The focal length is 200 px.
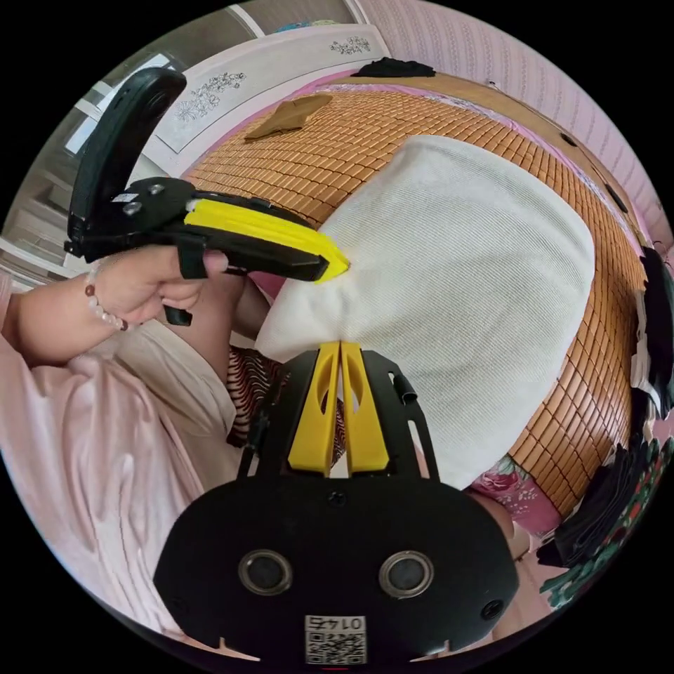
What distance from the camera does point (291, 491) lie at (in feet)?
0.15

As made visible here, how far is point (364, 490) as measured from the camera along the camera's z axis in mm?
46

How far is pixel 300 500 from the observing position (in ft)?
0.14

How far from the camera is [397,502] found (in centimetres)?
4.2

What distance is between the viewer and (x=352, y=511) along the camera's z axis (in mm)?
41

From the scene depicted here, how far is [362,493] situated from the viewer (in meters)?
0.04

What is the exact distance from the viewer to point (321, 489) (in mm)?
46

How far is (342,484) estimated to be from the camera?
4.8 cm

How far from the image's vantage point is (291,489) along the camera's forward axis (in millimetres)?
46
